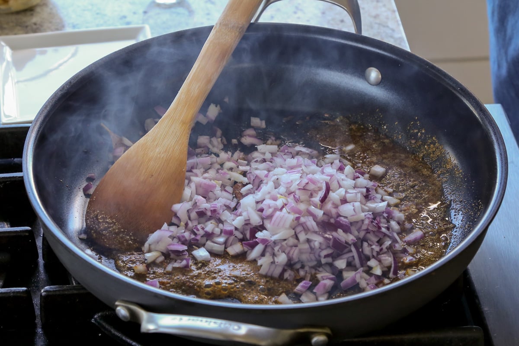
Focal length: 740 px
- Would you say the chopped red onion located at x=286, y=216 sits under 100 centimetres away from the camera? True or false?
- true
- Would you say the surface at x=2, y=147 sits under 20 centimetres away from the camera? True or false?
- false
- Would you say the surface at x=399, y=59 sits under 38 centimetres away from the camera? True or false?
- false
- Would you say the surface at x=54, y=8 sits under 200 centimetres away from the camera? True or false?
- true
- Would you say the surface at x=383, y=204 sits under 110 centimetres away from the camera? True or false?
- true
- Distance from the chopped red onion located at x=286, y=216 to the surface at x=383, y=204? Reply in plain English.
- The real-world distance between the surface at x=383, y=204 and the chopped red onion located at x=286, y=216 is approximately 71 millimetres.
